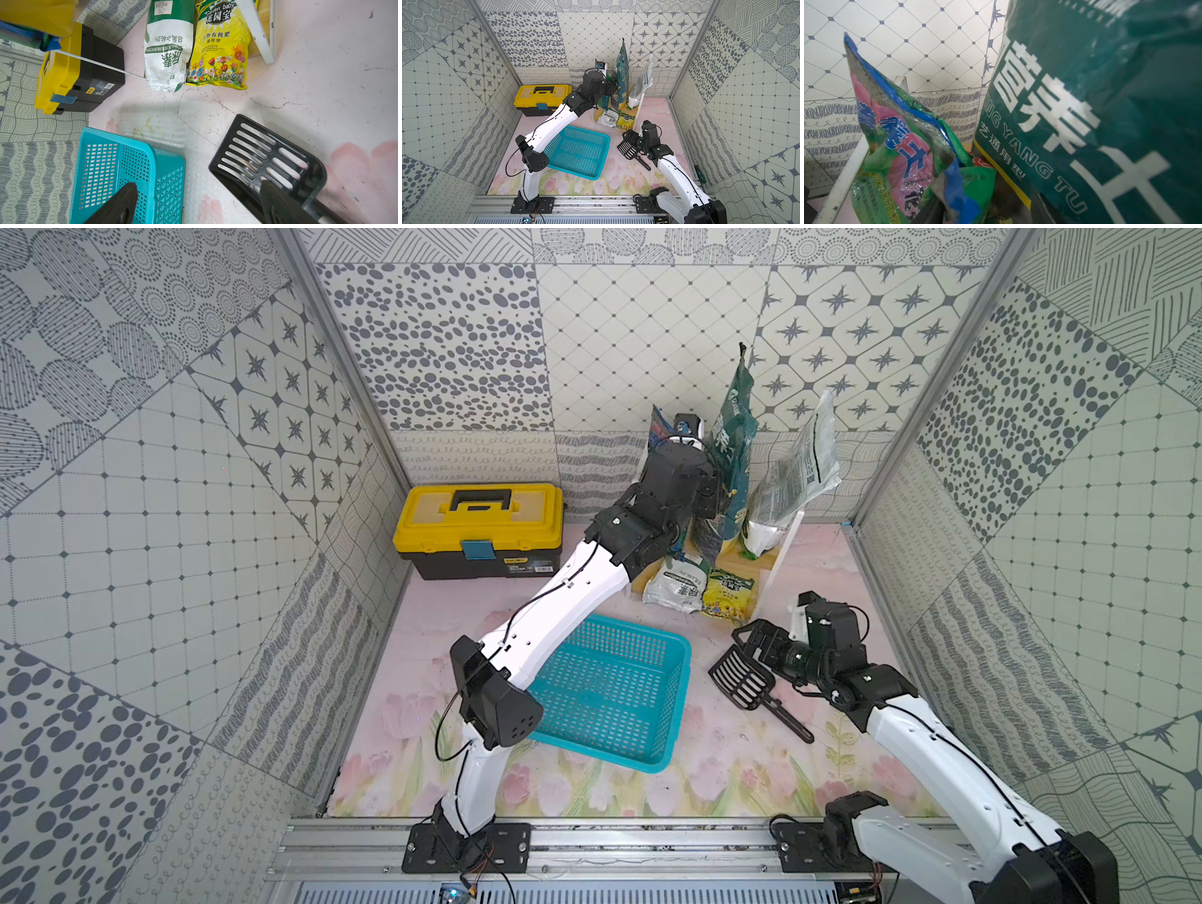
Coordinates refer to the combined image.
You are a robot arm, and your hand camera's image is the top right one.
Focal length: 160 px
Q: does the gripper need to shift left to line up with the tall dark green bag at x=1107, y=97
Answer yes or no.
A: No
